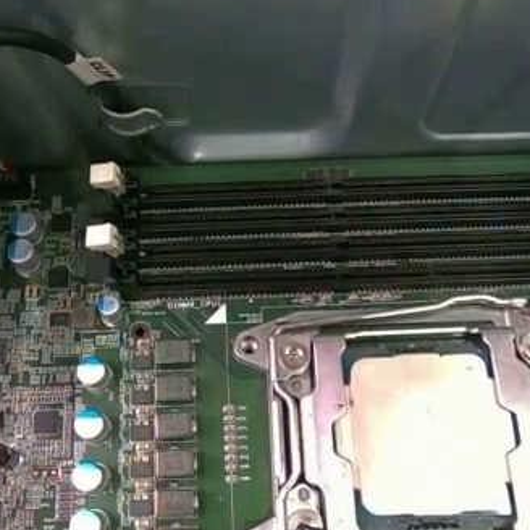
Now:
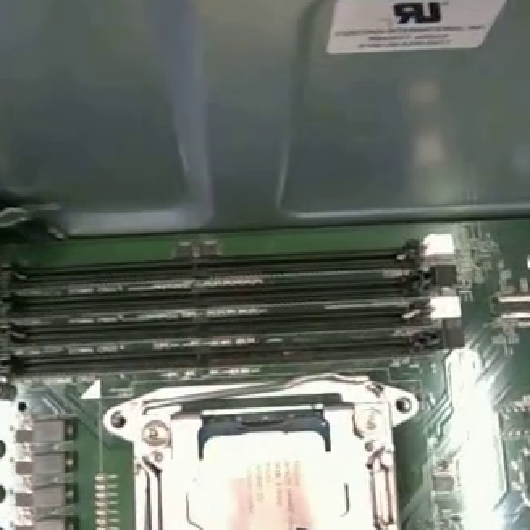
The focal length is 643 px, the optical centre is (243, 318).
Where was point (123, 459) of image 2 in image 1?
[253, 389]
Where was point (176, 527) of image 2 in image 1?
[322, 461]
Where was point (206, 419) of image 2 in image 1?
[349, 342]
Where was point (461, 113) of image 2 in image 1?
out of view
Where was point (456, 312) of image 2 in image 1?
out of view
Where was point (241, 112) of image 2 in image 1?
out of view
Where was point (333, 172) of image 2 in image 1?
[498, 61]
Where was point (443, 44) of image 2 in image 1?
out of view
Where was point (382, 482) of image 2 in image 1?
out of view
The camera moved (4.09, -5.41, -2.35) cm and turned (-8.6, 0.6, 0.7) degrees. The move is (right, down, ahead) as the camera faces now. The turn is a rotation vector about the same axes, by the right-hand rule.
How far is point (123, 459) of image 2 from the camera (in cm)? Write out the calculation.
Same point in image 1: (253, 389)
Lens distortion: small
With the camera's turn undone = (253, 389) rotated by (8.6, -0.6, -0.7) degrees = (246, 292)
Parallax in y = 292 - 459 = -167 px
Pixels from centre = 292 - 318 = -26 px
Depth = (focal length * move down - pixels from centre * move ahead) / parallax = (643 * (-5.41) - (-26) * (-2.35)) / (-167) = (-3478.63 - 61.1) / (-167) = -3539.73 / (-167) = 21.2 cm
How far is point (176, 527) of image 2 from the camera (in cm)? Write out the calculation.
Same point in image 1: (322, 461)
Lens distortion: small
With the camera's turn undone = (322, 461) rotated by (8.6, -0.6, -0.7) degrees = (315, 361)
Parallax in y = 361 - 527 = -166 px
Pixels from centre = 361 - 318 = 43 px
Depth = (focal length * move down - pixels from centre * move ahead) / parallax = (643 * (-5.41) - 43 * (-2.35)) / (-166) = (-3478.63 - (-101.05)) / (-166) = -3377.58 / (-166) = 20.3 cm
